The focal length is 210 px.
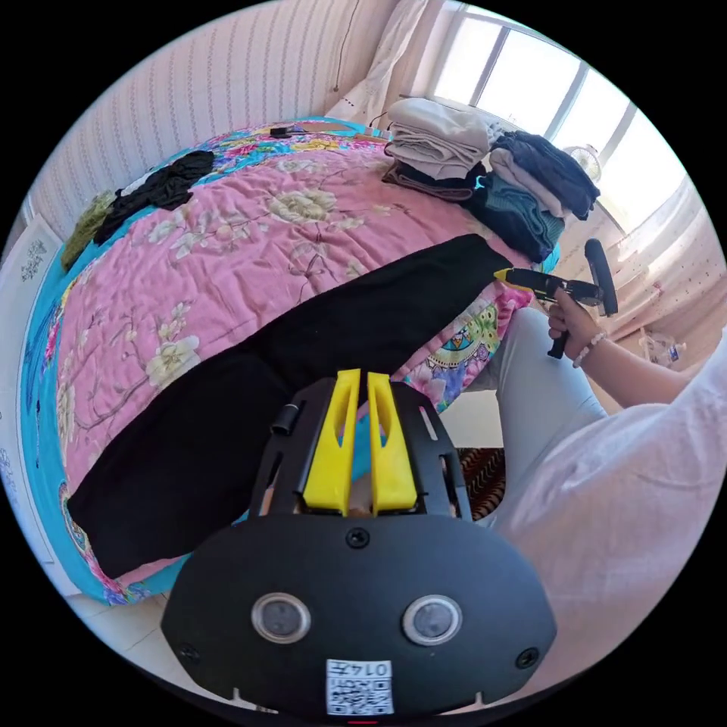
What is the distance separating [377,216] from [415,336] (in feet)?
1.154

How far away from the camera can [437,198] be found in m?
0.556

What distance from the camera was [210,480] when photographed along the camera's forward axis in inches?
8.61

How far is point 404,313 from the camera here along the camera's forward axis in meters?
0.344

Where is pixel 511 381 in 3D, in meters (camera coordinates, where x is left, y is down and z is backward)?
(-0.332, 0.023, -0.422)

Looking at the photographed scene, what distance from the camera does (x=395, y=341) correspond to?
1.076ft

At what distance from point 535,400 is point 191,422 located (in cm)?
58.6

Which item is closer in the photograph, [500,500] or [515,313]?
[500,500]

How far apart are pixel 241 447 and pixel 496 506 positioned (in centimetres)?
44.4

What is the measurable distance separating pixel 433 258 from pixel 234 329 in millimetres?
405

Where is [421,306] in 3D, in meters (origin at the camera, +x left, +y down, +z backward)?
(-0.096, -0.113, -0.355)

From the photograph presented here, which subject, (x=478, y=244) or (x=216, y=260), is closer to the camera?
(x=216, y=260)

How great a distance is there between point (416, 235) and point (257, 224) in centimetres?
38.8

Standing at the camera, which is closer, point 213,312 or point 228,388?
point 228,388

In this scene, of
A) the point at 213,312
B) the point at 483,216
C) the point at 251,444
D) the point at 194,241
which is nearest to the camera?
the point at 251,444

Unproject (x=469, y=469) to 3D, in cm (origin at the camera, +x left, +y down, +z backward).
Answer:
(-27.7, 26.2, -49.8)

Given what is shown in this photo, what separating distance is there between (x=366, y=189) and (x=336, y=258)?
35.0 cm

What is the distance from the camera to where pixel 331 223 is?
1.382ft

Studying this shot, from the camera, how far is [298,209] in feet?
1.434

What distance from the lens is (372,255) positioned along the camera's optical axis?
0.400 meters

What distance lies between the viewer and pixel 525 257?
0.532m

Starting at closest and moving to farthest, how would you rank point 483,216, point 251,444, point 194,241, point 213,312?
1. point 251,444
2. point 213,312
3. point 194,241
4. point 483,216

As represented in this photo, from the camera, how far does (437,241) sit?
17.71 inches
